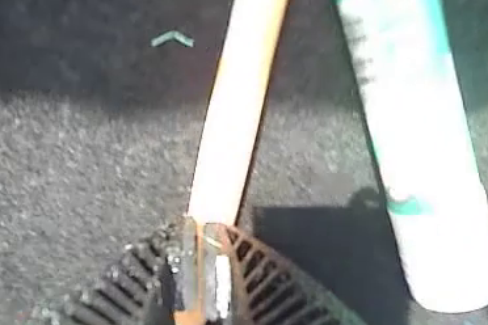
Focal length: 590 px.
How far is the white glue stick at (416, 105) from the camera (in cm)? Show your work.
True span: about 2.1 cm
Endpoints: (366, 116), (460, 96)
Span in pixels = sqrt((460 - 366)^2 + (116 - 96)^2) = 96 px
Depth = focal length * true span / span in pixels = 590 * 2.1 / 96 = 12.9 cm
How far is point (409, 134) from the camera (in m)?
0.136
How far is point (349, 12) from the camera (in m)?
0.135
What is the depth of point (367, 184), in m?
0.149
